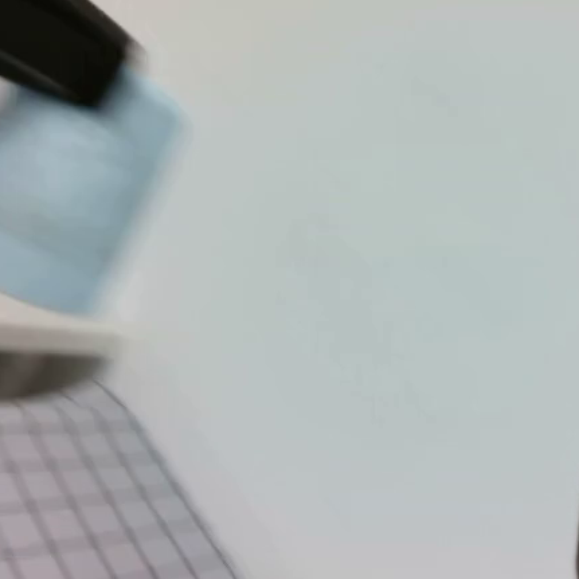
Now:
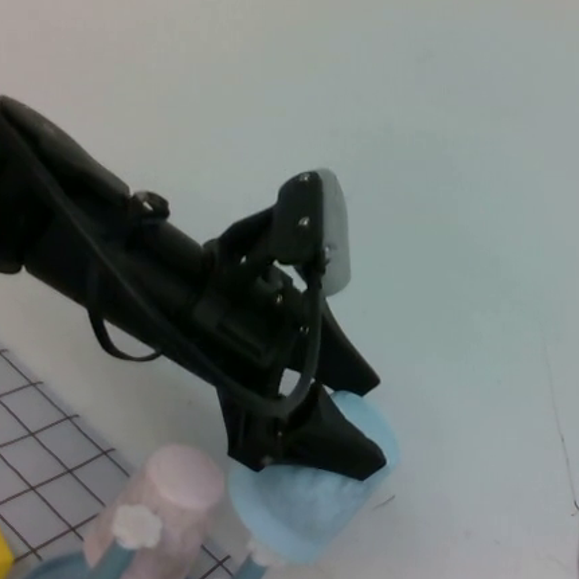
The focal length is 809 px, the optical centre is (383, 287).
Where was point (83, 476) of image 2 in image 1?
out of view
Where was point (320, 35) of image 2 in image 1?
[547, 289]
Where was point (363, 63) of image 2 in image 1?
out of view
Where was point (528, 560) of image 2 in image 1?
out of view
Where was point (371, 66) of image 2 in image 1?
out of view
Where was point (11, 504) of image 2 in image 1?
out of view
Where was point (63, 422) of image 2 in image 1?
out of view
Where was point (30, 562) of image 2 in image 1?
out of view
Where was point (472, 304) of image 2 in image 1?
out of view
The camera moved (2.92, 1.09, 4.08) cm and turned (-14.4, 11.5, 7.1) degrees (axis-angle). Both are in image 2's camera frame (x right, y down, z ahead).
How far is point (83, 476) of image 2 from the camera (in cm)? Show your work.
In image 1: out of view, so can't triangulate
Depth: about 60.3 cm
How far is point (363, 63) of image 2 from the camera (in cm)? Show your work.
In image 1: out of view, so can't triangulate
Depth: about 48.0 cm
